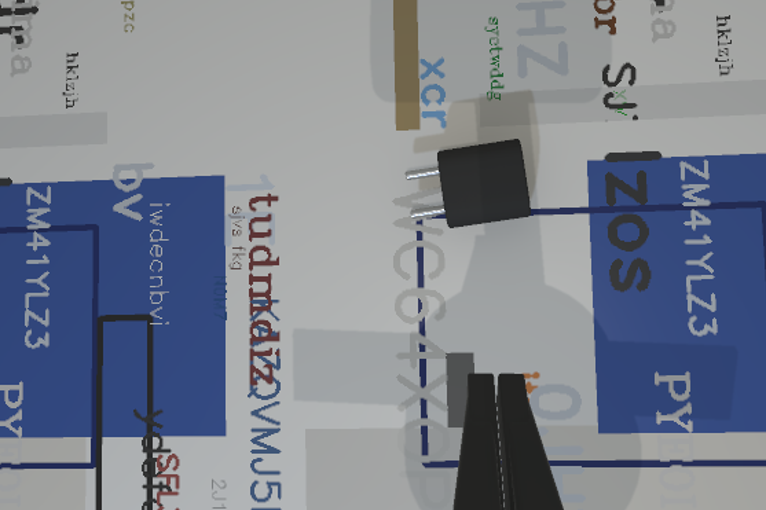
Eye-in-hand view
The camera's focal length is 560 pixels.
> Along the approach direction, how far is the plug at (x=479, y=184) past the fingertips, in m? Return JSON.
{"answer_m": 0.143}
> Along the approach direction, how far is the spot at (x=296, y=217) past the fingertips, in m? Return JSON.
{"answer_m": 0.159}
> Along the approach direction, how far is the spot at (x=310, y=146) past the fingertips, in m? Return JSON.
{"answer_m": 0.178}
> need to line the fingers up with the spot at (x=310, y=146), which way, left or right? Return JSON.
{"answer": "left"}
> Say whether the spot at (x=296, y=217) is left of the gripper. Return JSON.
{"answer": true}
